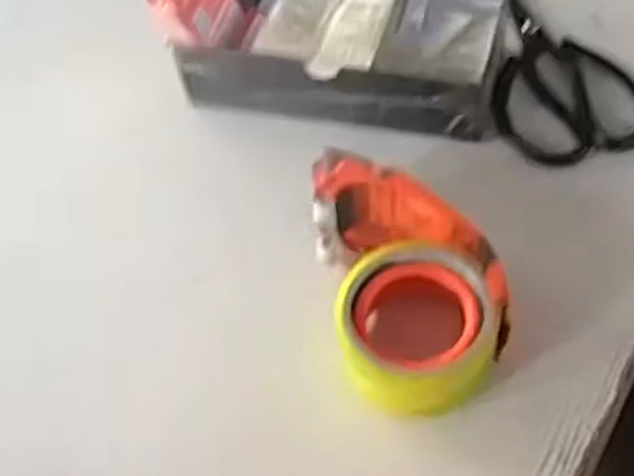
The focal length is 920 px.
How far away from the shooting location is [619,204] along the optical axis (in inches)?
23.08

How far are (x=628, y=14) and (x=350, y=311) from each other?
1.194 feet

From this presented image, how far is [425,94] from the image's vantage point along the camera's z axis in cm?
61.5

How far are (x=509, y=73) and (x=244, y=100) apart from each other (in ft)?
0.63

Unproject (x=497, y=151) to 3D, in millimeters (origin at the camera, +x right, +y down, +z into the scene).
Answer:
(126, -60, 634)

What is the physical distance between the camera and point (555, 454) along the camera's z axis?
495 millimetres

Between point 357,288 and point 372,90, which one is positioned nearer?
point 357,288

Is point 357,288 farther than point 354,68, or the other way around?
point 354,68

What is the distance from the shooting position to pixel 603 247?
56.9 centimetres

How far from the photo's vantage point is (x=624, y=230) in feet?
1.88

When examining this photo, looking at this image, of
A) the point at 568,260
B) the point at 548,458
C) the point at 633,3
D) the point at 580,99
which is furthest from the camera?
the point at 633,3

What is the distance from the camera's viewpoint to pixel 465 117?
614 mm

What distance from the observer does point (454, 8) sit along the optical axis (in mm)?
644

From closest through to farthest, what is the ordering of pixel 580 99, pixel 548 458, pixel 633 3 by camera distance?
pixel 548 458 < pixel 580 99 < pixel 633 3

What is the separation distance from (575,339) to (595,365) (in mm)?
21

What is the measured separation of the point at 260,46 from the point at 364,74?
0.07 metres

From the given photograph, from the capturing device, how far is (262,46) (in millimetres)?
616

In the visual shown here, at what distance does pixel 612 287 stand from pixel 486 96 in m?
0.15

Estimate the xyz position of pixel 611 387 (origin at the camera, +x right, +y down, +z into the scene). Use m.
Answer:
(0.167, 0.085, 0.508)

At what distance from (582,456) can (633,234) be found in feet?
0.51

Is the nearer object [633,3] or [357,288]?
[357,288]

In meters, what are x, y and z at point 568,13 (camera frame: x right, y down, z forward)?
(0.198, -0.178, 0.717)

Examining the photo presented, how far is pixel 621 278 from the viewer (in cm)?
55.4
